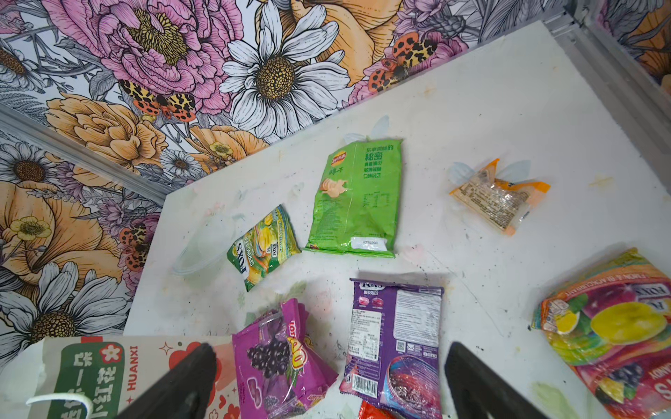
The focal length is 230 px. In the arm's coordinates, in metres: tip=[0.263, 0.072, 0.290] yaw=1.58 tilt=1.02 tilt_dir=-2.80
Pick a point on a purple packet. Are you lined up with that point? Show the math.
Purple packet: at (392, 351)
Spot straight below the gripper: (421, 350)
Error right in the image ≈ -0.037 m
Error up in the image ≈ -0.002 m
Image right, in the arm's axes = (cos(yaw), sin(yaw)) = (cos(1.58), sin(1.58)) = (-0.009, 1.000)
Image up, in the arm's axes = (-sin(yaw), cos(yaw)) = (-1.000, -0.009)
Move = error right × image right + error up × image up = -0.037 × (-0.009, 1.000) + (-0.002) × (-1.000, -0.009) = (0.002, -0.037) m
Target = tip + move = (0.263, 0.072) + (0.002, -0.037) = (0.265, 0.035) m
Distance to move = √(0.002² + (-0.037)²) = 0.037 m
Lined up (within 0.02 m)? 0.037 ≥ 0.02, so no
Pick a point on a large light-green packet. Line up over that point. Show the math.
Large light-green packet: at (355, 220)
Spot straight below the gripper: (421, 350)
Error right in the image ≈ -0.080 m
Error up in the image ≈ 0.195 m
Image right, in the arm's axes = (cos(yaw), sin(yaw)) = (cos(1.58), sin(1.58)) = (-0.009, 1.000)
Image up, in the arm's axes = (-sin(yaw), cos(yaw)) = (-1.000, -0.009)
Move = error right × image right + error up × image up = -0.080 × (-0.009, 1.000) + 0.195 × (-1.000, -0.009) = (-0.194, -0.082) m
Target = tip + move = (0.263, 0.072) + (-0.194, -0.082) = (0.069, -0.010) m
Distance to move = √((-0.194)² + (-0.082)²) = 0.211 m
Lined up before moving (within 0.02 m)? 0.211 ≥ 0.02, so no
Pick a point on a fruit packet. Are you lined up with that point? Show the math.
Fruit packet: at (266, 245)
Spot straight below the gripper: (421, 350)
Error right in the image ≈ -0.271 m
Error up in the image ≈ 0.183 m
Image right, in the arm's axes = (cos(yaw), sin(yaw)) = (cos(1.58), sin(1.58)) = (-0.009, 1.000)
Image up, in the arm's axes = (-sin(yaw), cos(yaw)) = (-1.000, -0.009)
Move = error right × image right + error up × image up = -0.271 × (-0.009, 1.000) + 0.183 × (-1.000, -0.009) = (-0.181, -0.273) m
Target = tip + move = (0.263, 0.072) + (-0.181, -0.273) = (0.082, -0.201) m
Distance to move = √((-0.181)² + (-0.273)²) = 0.328 m
Lined up (within 0.02 m)? 0.328 ≥ 0.02, so no
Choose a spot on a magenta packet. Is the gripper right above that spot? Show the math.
Magenta packet: at (285, 377)
Spot straight below the gripper: (421, 350)
Error right in the image ≈ -0.180 m
Error up in the image ≈ -0.030 m
Image right, in the arm's axes = (cos(yaw), sin(yaw)) = (cos(1.58), sin(1.58)) = (-0.009, 1.000)
Image up, in the arm's axes = (-sin(yaw), cos(yaw)) = (-1.000, -0.009)
Move = error right × image right + error up × image up = -0.180 × (-0.009, 1.000) + (-0.030) × (-1.000, -0.009) = (0.032, -0.180) m
Target = tip + move = (0.263, 0.072) + (0.032, -0.180) = (0.295, -0.108) m
Distance to move = √(0.032² + (-0.180)²) = 0.183 m
Lined up (within 0.02 m)? 0.183 ≥ 0.02, so no
